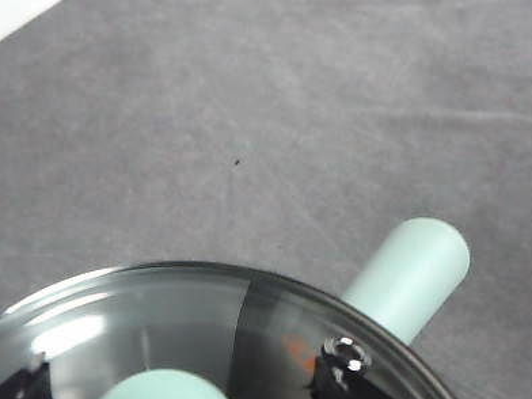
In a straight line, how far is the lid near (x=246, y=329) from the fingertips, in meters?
0.076 meters
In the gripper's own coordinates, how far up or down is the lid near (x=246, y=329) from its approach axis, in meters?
down: 0.028 meters
